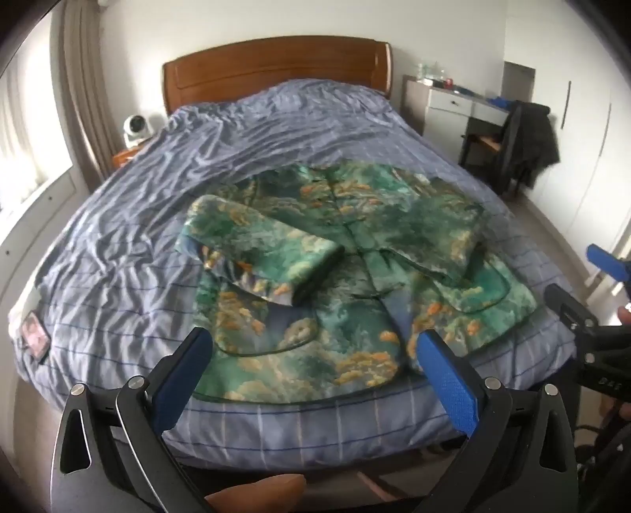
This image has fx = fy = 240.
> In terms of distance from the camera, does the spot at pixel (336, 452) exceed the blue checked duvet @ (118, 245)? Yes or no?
no
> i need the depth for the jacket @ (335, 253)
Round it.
about 0.39 metres
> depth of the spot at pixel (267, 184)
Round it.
about 0.58 metres
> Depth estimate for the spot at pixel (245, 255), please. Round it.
about 0.38 metres
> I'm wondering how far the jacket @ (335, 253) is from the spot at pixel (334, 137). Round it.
about 0.75 metres
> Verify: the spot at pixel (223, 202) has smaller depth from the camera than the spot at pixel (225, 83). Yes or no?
yes
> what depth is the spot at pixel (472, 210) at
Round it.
about 0.43 metres
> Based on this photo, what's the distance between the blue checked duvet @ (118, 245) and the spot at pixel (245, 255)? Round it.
about 0.40 metres
